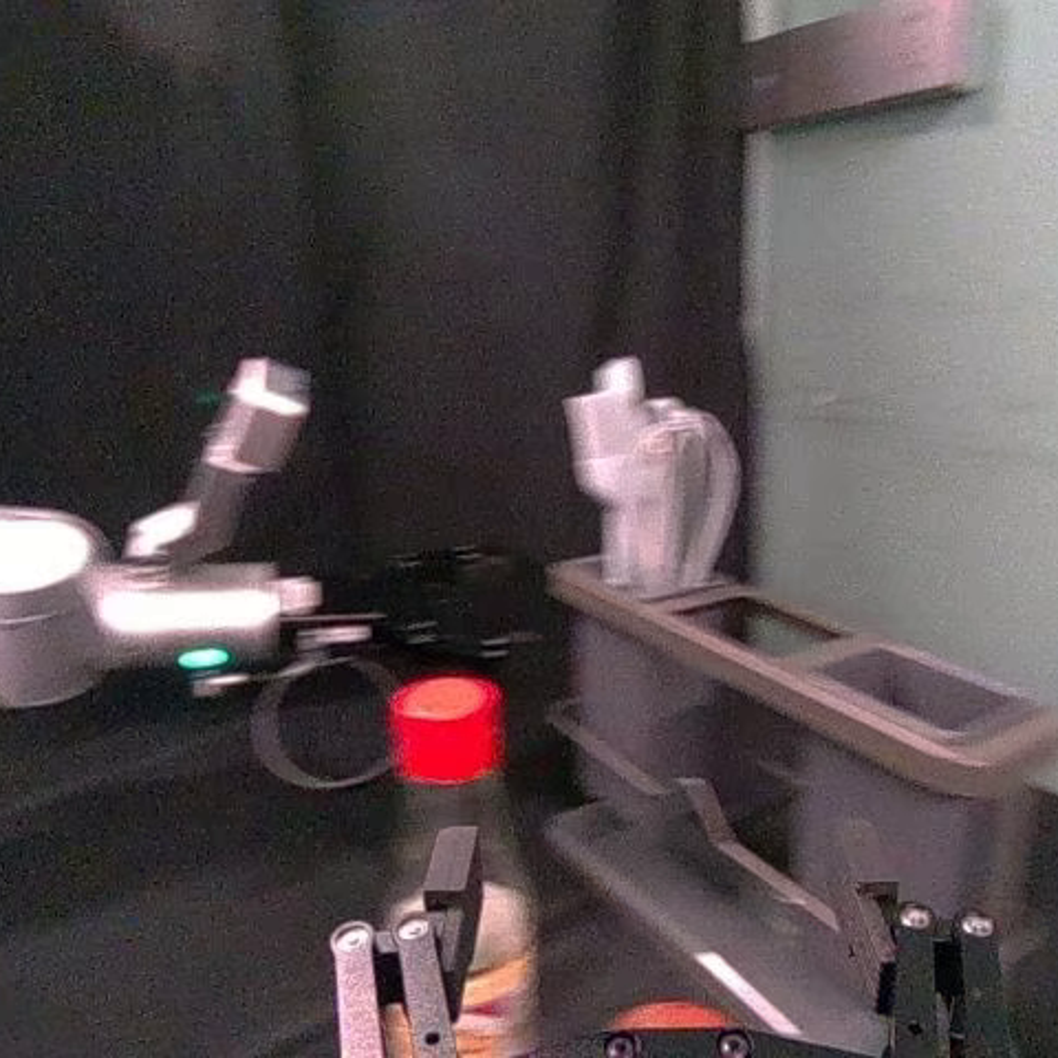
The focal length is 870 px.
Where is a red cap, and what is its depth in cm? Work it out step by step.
Location: (444, 715)
Edge pixels: (391, 729), (499, 729)
Size in the image = 499 - 391 = 108 px
Real size ≈ 3.3 cm
Depth = focal length · real size / size in the image = 870 · 3.3 / 108 = 26.6 cm
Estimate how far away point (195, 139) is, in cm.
77.5
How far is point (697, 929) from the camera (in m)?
0.403
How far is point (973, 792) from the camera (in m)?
0.256
